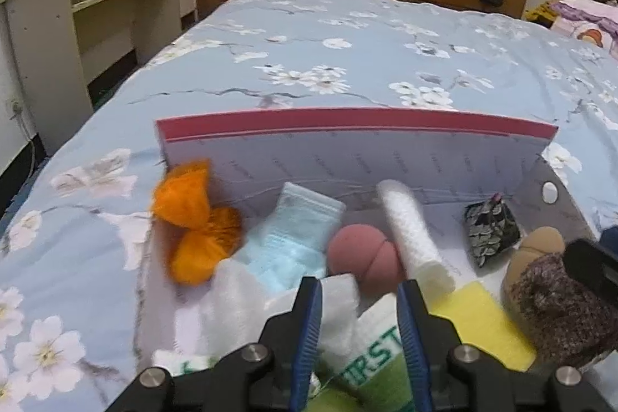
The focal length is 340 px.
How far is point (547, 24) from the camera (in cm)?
168.3
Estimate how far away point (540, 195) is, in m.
0.25
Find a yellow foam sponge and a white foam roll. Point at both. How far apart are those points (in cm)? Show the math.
Yellow foam sponge: at (482, 324), depth ≈ 17.7 cm
White foam roll: at (420, 258), depth ≈ 17.1 cm
Gap across the image ≈ 5.7 cm
Depth gap = 17.7 − 17.1 = 0.6 cm
Distance = √(gap across the image² + depth gap²) = √(5.7² + 0.6²) = 5.7 cm
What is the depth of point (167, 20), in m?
1.62
